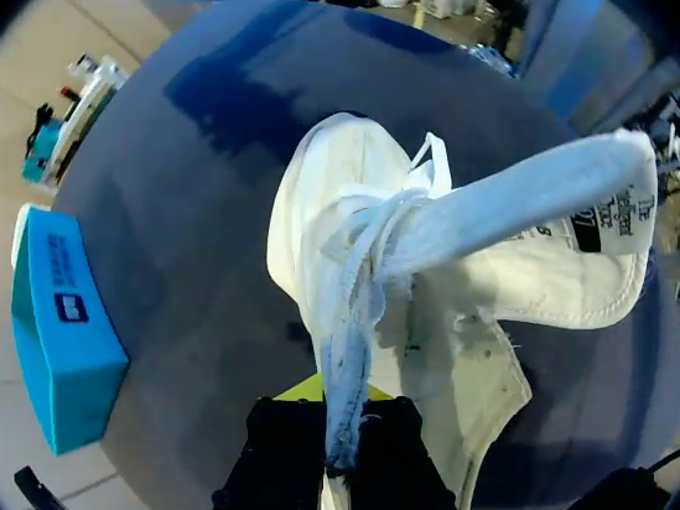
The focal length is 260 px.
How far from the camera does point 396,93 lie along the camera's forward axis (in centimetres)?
25.7

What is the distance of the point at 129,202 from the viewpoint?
30.7cm

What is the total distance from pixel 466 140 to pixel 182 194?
338 mm

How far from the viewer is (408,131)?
0.809 feet

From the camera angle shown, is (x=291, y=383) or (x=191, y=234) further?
(x=191, y=234)

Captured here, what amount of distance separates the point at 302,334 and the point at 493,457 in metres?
0.244

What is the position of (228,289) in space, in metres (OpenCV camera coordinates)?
(-0.115, 0.034, 0.251)

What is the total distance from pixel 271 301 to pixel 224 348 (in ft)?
0.249

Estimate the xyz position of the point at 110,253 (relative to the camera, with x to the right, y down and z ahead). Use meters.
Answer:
(-0.366, -0.011, 0.300)

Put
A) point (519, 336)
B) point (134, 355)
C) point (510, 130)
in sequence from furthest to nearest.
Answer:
point (134, 355) → point (510, 130) → point (519, 336)

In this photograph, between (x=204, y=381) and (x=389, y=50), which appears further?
(x=389, y=50)

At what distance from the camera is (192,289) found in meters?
0.259

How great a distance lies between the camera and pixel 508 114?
0.759 ft

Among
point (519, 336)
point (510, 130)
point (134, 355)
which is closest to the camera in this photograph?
point (519, 336)

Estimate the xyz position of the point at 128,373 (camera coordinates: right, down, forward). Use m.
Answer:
(-0.313, 0.168, 0.262)

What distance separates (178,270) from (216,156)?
14.6 centimetres

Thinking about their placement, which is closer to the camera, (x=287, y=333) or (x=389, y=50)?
(x=287, y=333)

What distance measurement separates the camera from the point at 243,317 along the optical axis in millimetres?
244

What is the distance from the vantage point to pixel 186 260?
10.51 inches

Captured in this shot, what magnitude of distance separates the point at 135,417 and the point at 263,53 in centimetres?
60.3

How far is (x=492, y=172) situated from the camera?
8.86 inches

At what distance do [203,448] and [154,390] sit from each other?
0.103 meters

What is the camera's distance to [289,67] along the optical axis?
0.294 meters
